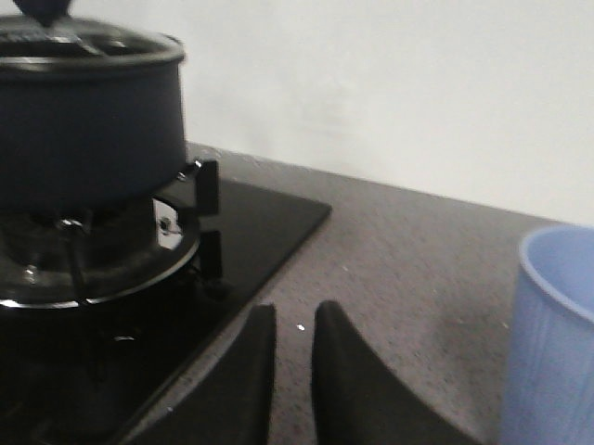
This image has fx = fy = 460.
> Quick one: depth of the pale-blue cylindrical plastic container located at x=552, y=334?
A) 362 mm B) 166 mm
B) 166 mm
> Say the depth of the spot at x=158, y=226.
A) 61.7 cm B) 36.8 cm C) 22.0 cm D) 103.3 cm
B) 36.8 cm
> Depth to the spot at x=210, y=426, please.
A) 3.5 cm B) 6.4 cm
B) 6.4 cm
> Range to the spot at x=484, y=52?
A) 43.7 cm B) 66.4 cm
A) 43.7 cm
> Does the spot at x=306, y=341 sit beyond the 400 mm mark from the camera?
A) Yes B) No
B) No
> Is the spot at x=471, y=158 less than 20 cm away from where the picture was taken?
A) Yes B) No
B) No
